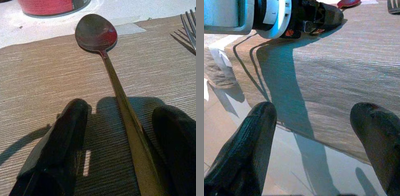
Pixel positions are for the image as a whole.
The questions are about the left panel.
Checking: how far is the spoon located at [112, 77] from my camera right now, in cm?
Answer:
13.3
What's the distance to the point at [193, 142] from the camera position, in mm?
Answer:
63
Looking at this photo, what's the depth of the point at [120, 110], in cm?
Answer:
11.2
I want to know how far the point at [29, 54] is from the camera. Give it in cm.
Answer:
17.1
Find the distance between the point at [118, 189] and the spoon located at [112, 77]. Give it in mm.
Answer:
80
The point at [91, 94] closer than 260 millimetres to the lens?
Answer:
Yes.
